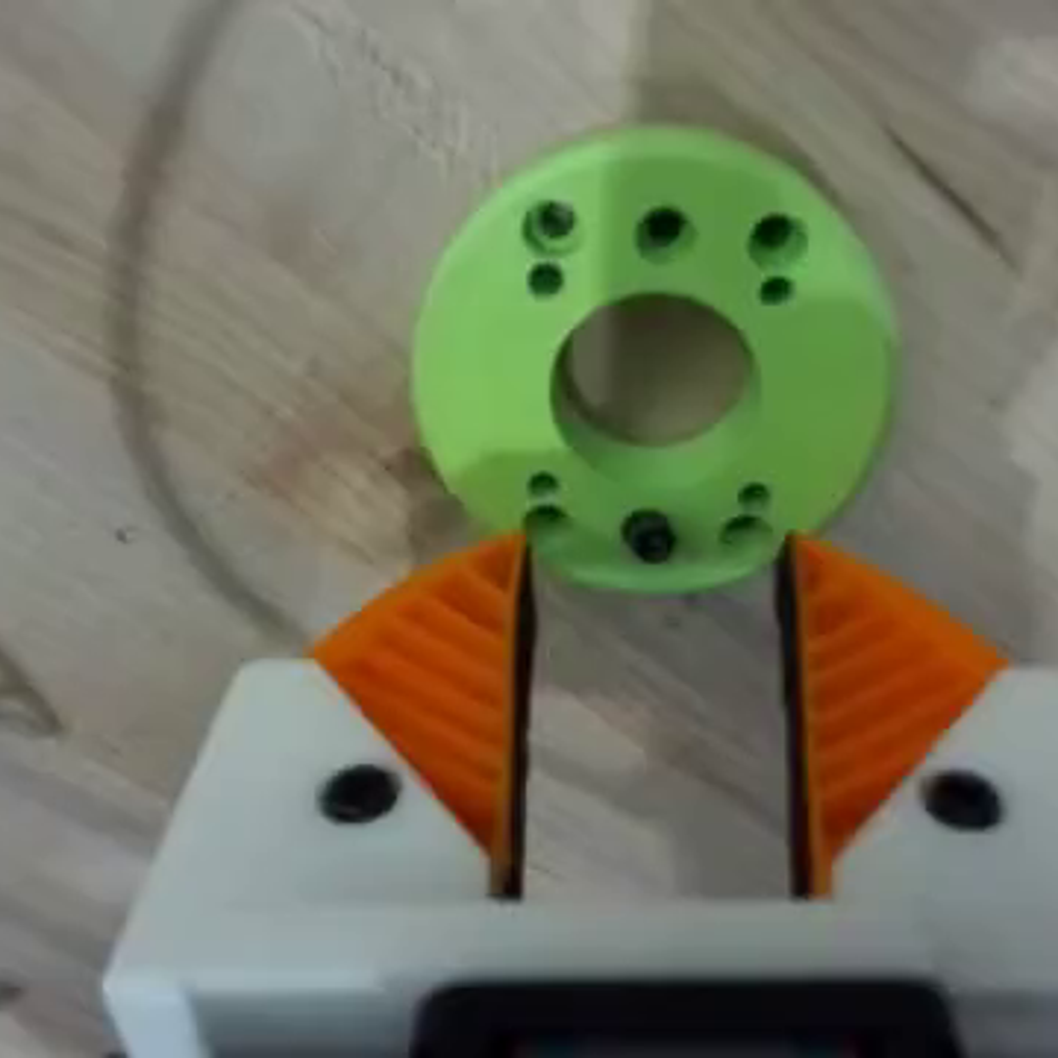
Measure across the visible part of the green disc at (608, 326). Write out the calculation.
True size ≈ 8.5 cm
Edge pixels: (462, 231), (854, 486)
Size in pixels = √((854 − 462)² + (486 − 231)²) = 468 px
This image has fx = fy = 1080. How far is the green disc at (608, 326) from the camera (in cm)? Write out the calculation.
Depth = focal length × true size / size in pixels = 1080 × 8.5 / 468 = 19.6 cm
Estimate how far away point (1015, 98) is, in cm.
19.0
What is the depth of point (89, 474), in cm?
22.6
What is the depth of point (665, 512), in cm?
20.6
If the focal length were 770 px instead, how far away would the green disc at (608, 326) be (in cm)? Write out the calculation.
Depth = focal length × true size / size in pixels = 770 × 8.5 / 468 = 14.0 cm
